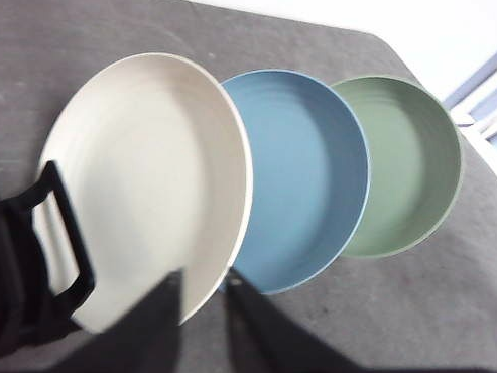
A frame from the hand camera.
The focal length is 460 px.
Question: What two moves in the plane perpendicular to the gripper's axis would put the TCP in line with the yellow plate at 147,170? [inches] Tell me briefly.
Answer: Move the gripper 1.7 inches left and 1.4 inches down.

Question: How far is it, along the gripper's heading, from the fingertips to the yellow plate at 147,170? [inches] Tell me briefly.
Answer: I'd say 8.9 inches.

